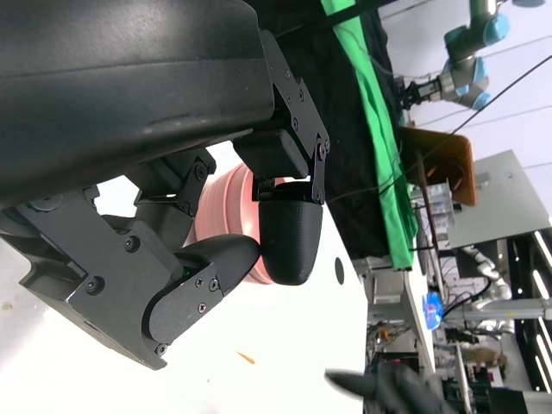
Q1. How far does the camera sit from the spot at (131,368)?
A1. 0.238 m.

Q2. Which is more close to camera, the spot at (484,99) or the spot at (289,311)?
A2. The nearer one is the spot at (289,311).

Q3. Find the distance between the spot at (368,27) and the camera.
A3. Around 1.101 m.

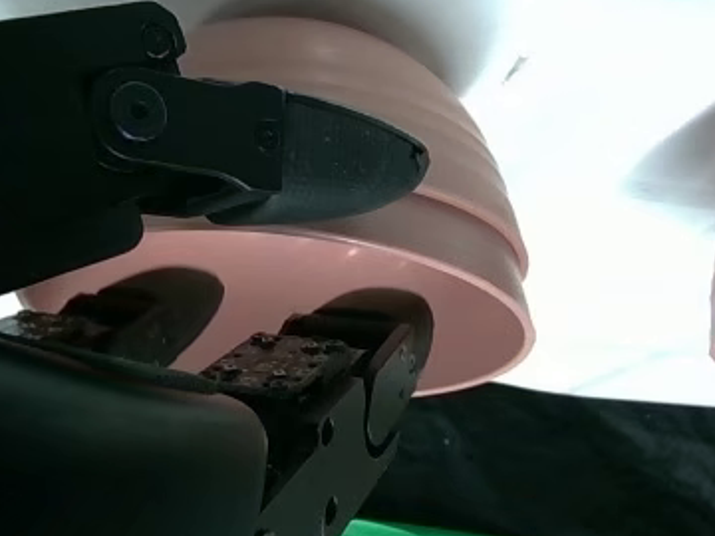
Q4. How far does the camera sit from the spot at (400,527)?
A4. 0.742 m.

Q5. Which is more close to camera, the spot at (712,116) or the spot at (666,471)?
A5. The nearer one is the spot at (712,116).

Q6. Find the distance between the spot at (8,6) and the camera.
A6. Around 0.183 m.

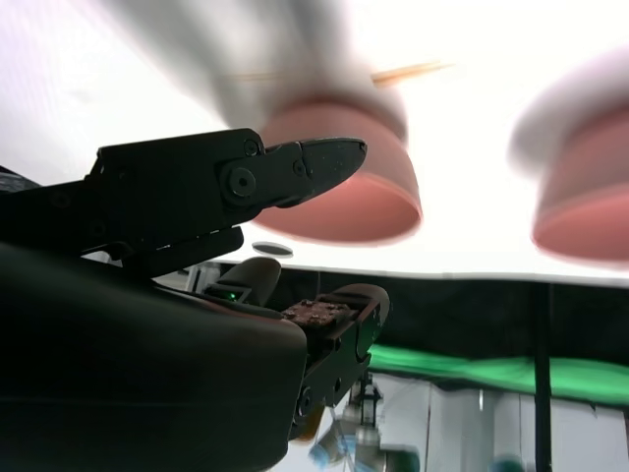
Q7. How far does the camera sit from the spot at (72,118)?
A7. 0.281 m.

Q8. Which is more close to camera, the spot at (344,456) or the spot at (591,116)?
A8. The nearer one is the spot at (591,116).

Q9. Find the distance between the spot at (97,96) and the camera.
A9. Around 0.251 m.

